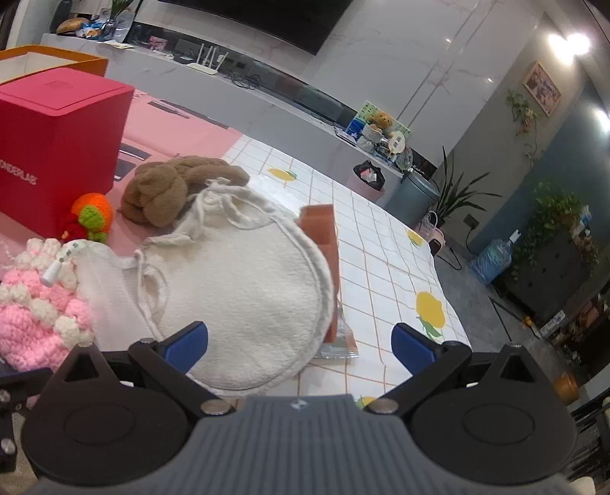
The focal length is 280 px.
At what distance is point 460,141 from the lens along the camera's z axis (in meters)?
1.788

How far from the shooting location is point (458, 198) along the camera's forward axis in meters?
1.869

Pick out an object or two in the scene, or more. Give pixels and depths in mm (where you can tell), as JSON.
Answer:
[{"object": "white checked cloth", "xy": [381, 266], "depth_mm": 447}, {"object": "wrapped orange sponge", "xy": [324, 228], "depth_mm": 204}, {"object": "cream drawstring bag", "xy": [244, 285]}]

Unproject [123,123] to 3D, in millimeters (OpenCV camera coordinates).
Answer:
(-176, -132, 224)

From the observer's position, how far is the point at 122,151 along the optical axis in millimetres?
321

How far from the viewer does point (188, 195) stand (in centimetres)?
25.0

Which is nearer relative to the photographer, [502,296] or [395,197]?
[395,197]

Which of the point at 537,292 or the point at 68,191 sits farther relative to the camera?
the point at 537,292

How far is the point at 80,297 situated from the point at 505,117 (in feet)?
8.272

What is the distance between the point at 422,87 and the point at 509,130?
839 mm

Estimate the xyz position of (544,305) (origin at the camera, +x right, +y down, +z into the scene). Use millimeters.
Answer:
(2735, 562, 2320)

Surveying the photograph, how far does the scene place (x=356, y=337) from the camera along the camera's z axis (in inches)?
11.89

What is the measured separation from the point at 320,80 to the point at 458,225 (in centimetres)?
164.8

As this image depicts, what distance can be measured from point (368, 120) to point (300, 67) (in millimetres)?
576

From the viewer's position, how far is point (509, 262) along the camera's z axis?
209.4 cm

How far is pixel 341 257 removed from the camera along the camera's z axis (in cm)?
40.4

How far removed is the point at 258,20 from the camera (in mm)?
1310

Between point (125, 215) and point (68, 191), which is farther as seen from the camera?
point (125, 215)
